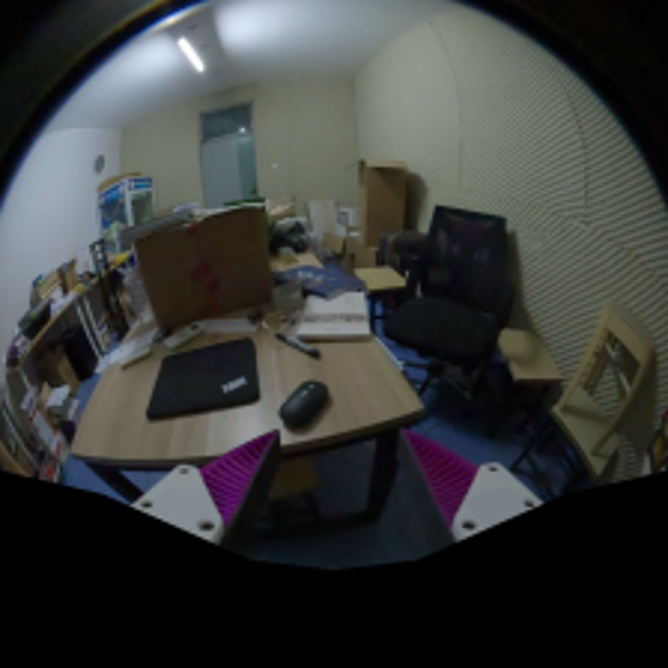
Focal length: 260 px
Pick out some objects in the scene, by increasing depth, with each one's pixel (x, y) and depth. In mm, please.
- black computer mouse: [305, 401]; 417 mm
- black laptop: [216, 377]; 510 mm
- open book: [344, 317]; 675 mm
- tall cardboard box: [213, 266]; 693 mm
- wooden stool: [532, 368]; 872 mm
- black office chair: [460, 302]; 1311 mm
- wooden stool: [380, 281]; 1739 mm
- tall cardboard box: [380, 183]; 1967 mm

